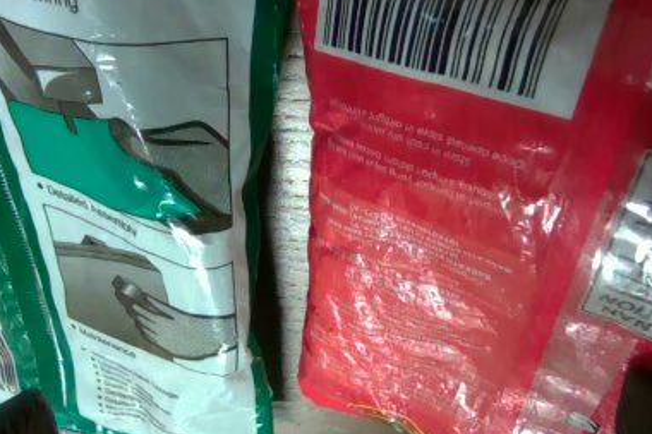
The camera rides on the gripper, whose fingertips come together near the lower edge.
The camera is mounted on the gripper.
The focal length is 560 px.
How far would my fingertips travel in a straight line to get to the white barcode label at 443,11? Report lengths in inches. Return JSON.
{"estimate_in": 2.7}
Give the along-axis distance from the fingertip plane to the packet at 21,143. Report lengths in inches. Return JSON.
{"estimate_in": 1.5}
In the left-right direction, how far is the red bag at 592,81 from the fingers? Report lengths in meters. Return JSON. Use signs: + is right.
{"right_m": 0.037}
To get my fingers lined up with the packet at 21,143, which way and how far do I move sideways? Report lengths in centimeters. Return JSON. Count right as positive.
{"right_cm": -6.2}
